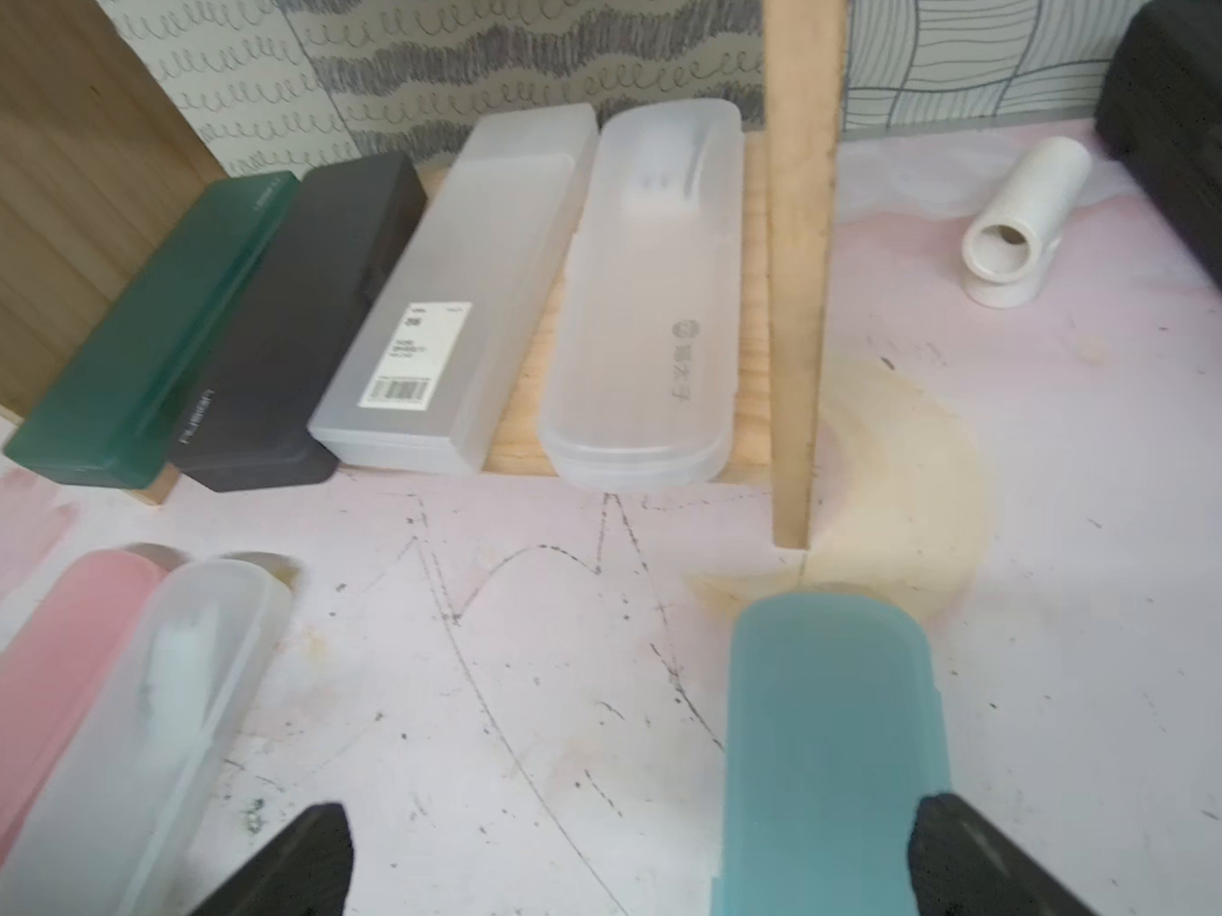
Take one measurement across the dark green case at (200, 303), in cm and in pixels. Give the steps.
Actual size ≈ 19.7 cm
Edge pixels: (64, 483), (296, 179)
Size in the image = √((296 - 64)² + (483 - 179)²) = 382 px
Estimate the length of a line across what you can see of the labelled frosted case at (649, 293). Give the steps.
Actual size ≈ 7.6 cm
Edge pixels: (564, 286), (739, 302)
Size in the image = √((739 - 564)² + (302 - 286)²) = 176 px
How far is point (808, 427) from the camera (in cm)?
20.0
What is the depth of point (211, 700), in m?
0.282
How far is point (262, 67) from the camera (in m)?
0.498
